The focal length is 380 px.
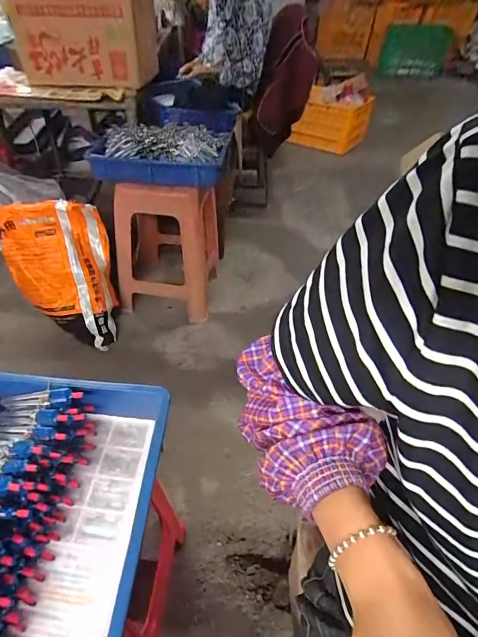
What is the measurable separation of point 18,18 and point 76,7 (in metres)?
0.244

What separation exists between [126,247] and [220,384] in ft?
1.888

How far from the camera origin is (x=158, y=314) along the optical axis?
1.454 metres

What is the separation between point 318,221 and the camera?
2398 mm

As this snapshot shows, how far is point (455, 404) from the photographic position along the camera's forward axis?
8.88 inches

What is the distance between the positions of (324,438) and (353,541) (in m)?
0.075

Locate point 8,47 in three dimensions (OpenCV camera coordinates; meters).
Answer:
(-0.784, -0.888, 1.374)

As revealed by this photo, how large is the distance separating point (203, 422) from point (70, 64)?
1.155 metres

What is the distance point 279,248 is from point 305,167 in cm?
47.2

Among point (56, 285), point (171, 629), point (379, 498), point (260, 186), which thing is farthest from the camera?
point (260, 186)

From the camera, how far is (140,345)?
55.62 inches

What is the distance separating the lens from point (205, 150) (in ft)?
4.041

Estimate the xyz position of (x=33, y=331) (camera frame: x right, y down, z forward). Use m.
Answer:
(-0.773, 0.055, 1.364)

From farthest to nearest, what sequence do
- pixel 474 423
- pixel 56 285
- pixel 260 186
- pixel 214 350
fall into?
pixel 260 186
pixel 214 350
pixel 56 285
pixel 474 423

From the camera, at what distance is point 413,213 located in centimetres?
22.7

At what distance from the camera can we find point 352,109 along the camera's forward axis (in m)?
2.519

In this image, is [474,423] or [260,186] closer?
[474,423]

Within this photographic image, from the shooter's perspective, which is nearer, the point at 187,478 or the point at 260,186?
the point at 187,478

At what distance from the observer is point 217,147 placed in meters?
1.282

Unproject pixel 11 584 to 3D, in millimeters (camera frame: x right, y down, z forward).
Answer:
(-246, 288, 346)

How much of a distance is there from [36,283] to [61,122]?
164.7cm

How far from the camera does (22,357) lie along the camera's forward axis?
131.4 centimetres
